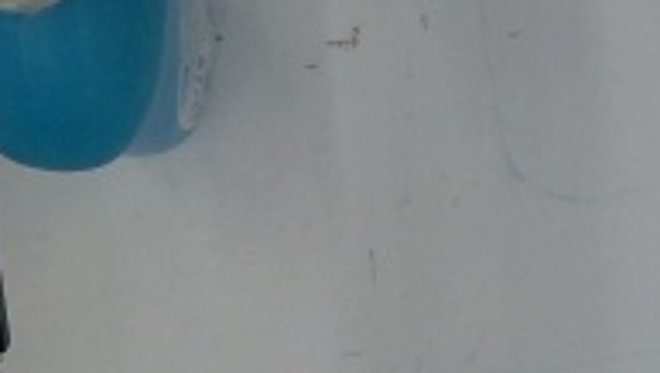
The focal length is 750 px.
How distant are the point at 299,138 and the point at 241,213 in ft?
0.135

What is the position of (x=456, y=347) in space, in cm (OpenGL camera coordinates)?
(5.5, -7.0, -33.4)

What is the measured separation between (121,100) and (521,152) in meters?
0.212

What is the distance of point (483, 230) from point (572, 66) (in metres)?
0.080

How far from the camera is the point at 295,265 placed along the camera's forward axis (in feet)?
1.067

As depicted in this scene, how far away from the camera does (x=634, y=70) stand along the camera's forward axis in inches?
12.99

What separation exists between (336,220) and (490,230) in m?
0.067

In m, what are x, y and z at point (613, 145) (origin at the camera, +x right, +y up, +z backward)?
(0.122, 0.018, -0.332)

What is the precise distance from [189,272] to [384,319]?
0.088m

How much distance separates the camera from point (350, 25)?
0.318 metres

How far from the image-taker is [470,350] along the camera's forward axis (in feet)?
1.099

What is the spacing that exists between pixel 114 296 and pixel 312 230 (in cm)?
9.1

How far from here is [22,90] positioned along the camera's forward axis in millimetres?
153

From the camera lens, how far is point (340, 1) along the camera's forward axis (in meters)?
0.317

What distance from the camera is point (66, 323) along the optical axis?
31.9 centimetres

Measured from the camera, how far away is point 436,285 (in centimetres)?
33.1

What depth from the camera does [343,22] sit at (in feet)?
1.043

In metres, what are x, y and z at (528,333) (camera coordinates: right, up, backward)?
(0.086, -0.064, -0.336)
